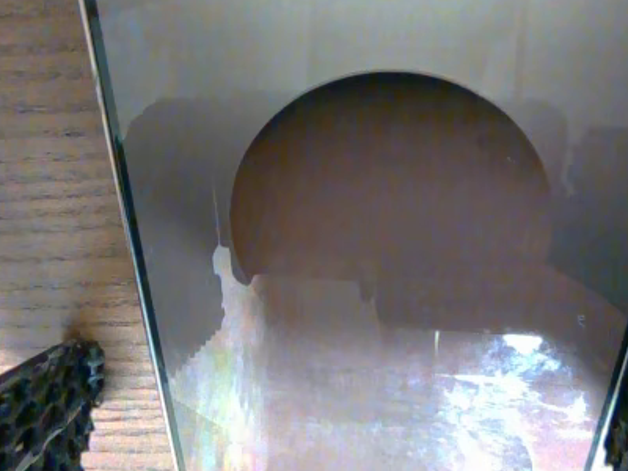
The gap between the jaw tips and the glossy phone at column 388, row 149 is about 4.7 centimetres.
